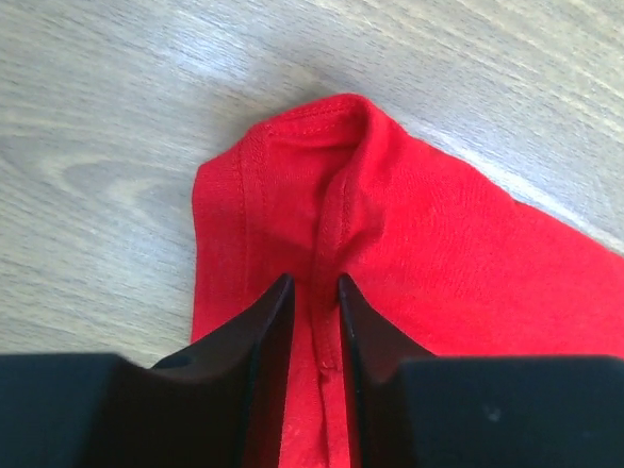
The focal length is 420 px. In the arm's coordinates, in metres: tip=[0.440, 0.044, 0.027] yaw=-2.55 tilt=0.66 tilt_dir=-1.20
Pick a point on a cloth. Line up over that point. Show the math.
Cloth: pixel (327, 191)
Spot straight below the gripper: (313, 281)
Error right in the image: about 0.005 m
Error up in the image: about 0.033 m
Image right, in the arm's axes = (cos(yaw), sin(yaw)) = (cos(-2.55), sin(-2.55)) = (-0.830, -0.558)
Image up, in the arm's axes = (-sin(yaw), cos(yaw)) = (0.558, -0.830)
Move = error right * image right + error up * image up = 0.005 * (-0.830, -0.558) + 0.033 * (0.558, -0.830) = (0.014, -0.030) m
Goal = tip + move = (0.440, 0.044) + (0.014, -0.030) = (0.454, 0.014) m
Length of the move = sqrt(0.014^2 + (-0.030)^2) = 0.033 m
Lined up already (within 0.02 m)? 0.033 >= 0.02, so no
